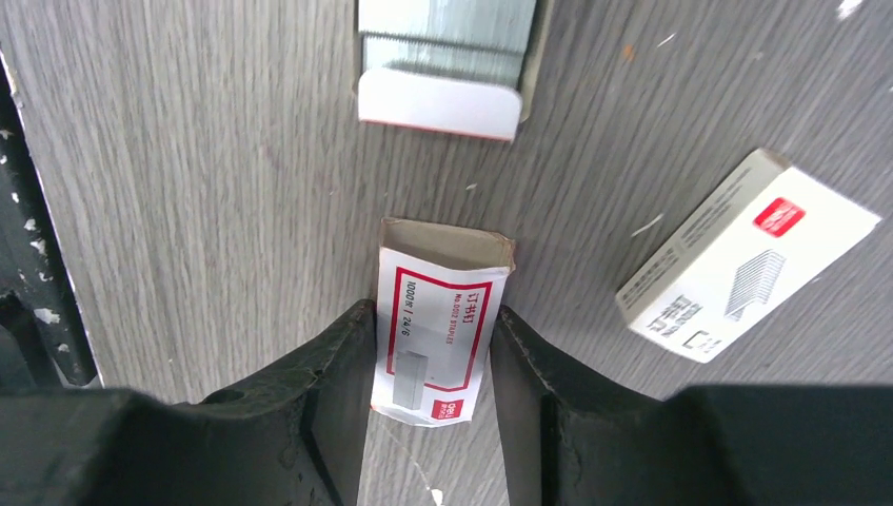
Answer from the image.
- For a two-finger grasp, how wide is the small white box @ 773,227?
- about 3.3 cm
